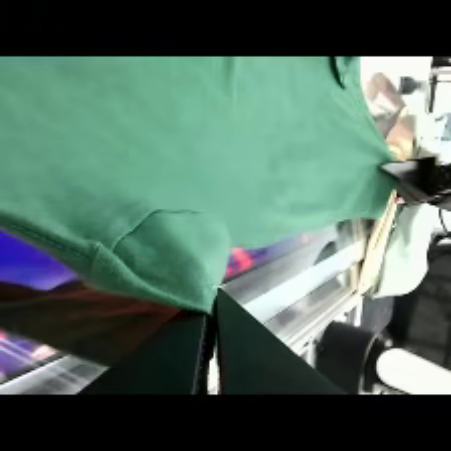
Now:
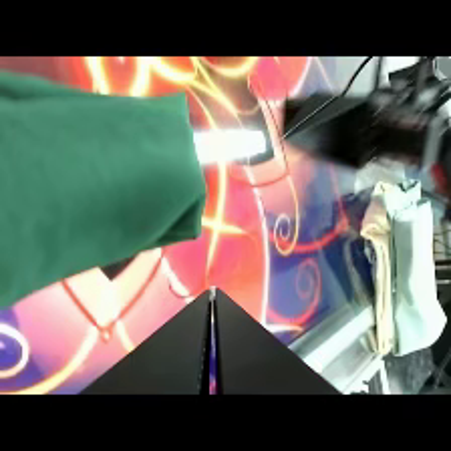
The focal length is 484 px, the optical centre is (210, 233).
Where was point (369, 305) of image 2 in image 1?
[363, 238]
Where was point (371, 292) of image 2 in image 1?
[368, 224]
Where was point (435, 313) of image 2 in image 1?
[423, 260]
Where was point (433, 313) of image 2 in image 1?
[422, 259]
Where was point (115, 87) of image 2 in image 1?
out of view
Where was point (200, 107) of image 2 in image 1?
out of view
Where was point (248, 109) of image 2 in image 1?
out of view
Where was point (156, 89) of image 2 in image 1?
out of view
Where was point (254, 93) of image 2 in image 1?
out of view
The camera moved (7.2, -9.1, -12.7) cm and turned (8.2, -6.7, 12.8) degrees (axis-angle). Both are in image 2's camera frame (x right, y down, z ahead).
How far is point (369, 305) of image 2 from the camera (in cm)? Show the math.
Same point in image 1: (363, 238)
Lens distortion: small
Corrected for the turn = (363, 238) rotated by (-8.2, 6.7, -12.8) degrees = (434, 267)
Shift in x = 434 - 369 = 65 px
Pixels from centre = 434 - 210 = 224 px
Depth = (focal length * move right - pixels from centre * move ahead) / shift = (484 * 7.2 - 224 * (-12.7)) / 65 = (3484.8 - (-2844.8)) / 65 = 6329.6 / 65 = 97.4 cm
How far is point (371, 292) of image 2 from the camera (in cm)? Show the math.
Same point in image 1: (368, 224)
Lens distortion: small
Corrected for the turn = (368, 224) rotated by (-8.2, 6.7, -12.8) degrees = (435, 251)
Shift in x = 435 - 371 = 64 px
Pixels from centre = 435 - 210 = 225 px
Depth = (focal length * move right - pixels from centre * move ahead) / shift = (484 * 7.2 - 225 * (-12.7)) / 64 = (3484.8 - (-2857.5)) / 64 = 6342.3 / 64 = 99.1 cm
